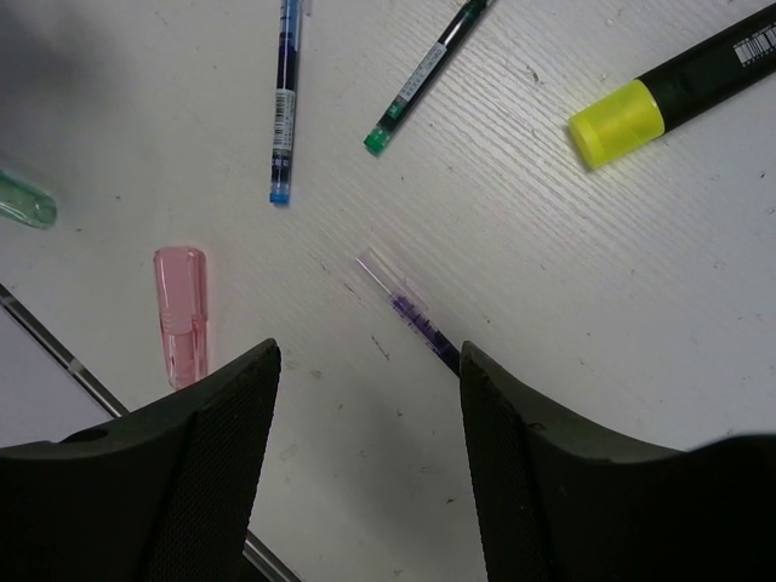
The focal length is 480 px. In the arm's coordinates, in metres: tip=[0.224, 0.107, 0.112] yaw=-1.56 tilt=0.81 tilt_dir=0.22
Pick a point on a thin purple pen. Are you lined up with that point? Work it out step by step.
Thin purple pen: pixel (418, 318)
Going straight down, the gripper lands at: (416, 312)
Error right in the image ≈ 0.002 m
Error up in the image ≈ -0.003 m
Image right, in the arm's axes = (cos(yaw), sin(yaw)) = (cos(-1.56), sin(-1.56)) = (0.011, -1.000)
Image up, in the arm's axes = (-sin(yaw), cos(yaw)) = (1.000, 0.011)
Move = error right × image right + error up × image up = 0.002 × (0.011, -1.000) + (-0.003) × (1.000, 0.011) = (-0.003, -0.002) m
Goal = tip + move = (0.224, 0.107) + (-0.003, -0.002) = (0.221, 0.105) m
Length of the move = √((-0.003)² + (-0.002)²) = 0.004 m
Lined up (within 0.02 m)? 0.004 < 0.02, so yes
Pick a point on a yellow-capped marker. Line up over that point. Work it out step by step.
Yellow-capped marker: pixel (673, 97)
Going straight down, the gripper lands at: (416, 312)
Error right in the image ≈ 0.111 m
Error up in the image ≈ 0.098 m
Image right, in the arm's axes = (cos(yaw), sin(yaw)) = (cos(-1.56), sin(-1.56)) = (0.011, -1.000)
Image up, in the arm's axes = (-sin(yaw), cos(yaw)) = (1.000, 0.011)
Move = error right × image right + error up × image up = 0.111 × (0.011, -1.000) + 0.098 × (1.000, 0.011) = (0.099, -0.110) m
Goal = tip + move = (0.224, 0.107) + (0.099, -0.110) = (0.323, -0.003) m
Length of the move = √(0.099² + (-0.110)²) = 0.148 m
Lined up before the move (within 0.02 m)? 0.148 ≥ 0.02, so no
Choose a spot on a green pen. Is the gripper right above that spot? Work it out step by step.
Green pen: pixel (418, 79)
Going straight down, the gripper lands at: (416, 312)
Error right in the image ≈ 0.001 m
Error up in the image ≈ 0.114 m
Image right, in the arm's axes = (cos(yaw), sin(yaw)) = (cos(-1.56), sin(-1.56)) = (0.011, -1.000)
Image up, in the arm's axes = (-sin(yaw), cos(yaw)) = (1.000, 0.011)
Move = error right × image right + error up × image up = 0.001 × (0.011, -1.000) + 0.114 × (1.000, 0.011) = (0.114, 0.000) m
Goal = tip + move = (0.224, 0.107) + (0.114, 0.000) = (0.338, 0.107) m
Length of the move = √(0.114² + 0.000²) = 0.114 m
Lined up (within 0.02 m)? 0.114 ≥ 0.02, so no
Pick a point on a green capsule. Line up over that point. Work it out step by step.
Green capsule: pixel (24, 200)
Going straight down, the gripper lands at: (416, 312)
Error right in the image ≈ -0.239 m
Error up in the image ≈ 0.060 m
Image right, in the arm's axes = (cos(yaw), sin(yaw)) = (cos(-1.56), sin(-1.56)) = (0.011, -1.000)
Image up, in the arm's axes = (-sin(yaw), cos(yaw)) = (1.000, 0.011)
Move = error right × image right + error up × image up = -0.239 × (0.011, -1.000) + 0.060 × (1.000, 0.011) = (0.057, 0.240) m
Goal = tip + move = (0.224, 0.107) + (0.057, 0.240) = (0.281, 0.347) m
Length of the move = √(0.057² + 0.240²) = 0.247 m
Lined up before the move (within 0.02 m)? 0.247 ≥ 0.02, so no
